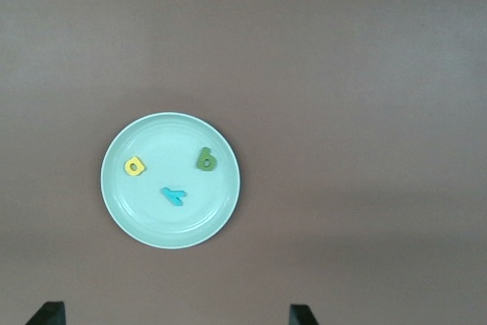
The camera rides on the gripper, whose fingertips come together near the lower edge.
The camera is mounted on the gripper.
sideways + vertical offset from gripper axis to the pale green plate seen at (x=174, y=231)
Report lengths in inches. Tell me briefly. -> You'd move 1.3 in to the left and 2.9 in down.
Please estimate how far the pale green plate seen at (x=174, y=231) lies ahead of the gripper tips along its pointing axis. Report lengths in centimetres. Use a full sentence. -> To be level with the pale green plate seen at (x=174, y=231), the gripper must still advance 40.2 cm.
